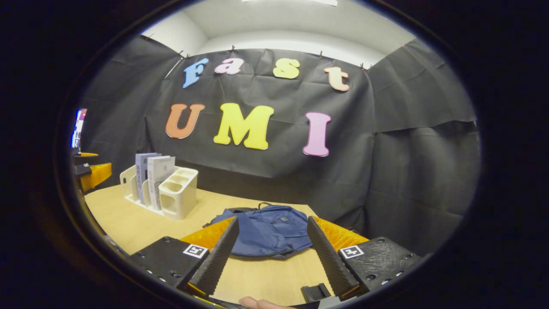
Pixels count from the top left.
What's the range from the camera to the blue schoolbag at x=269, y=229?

42.1 centimetres

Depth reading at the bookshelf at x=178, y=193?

38.2 centimetres

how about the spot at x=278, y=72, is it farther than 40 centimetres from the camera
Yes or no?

yes

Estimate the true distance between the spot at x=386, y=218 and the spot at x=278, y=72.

124.2 centimetres

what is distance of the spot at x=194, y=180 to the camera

53.8 centimetres

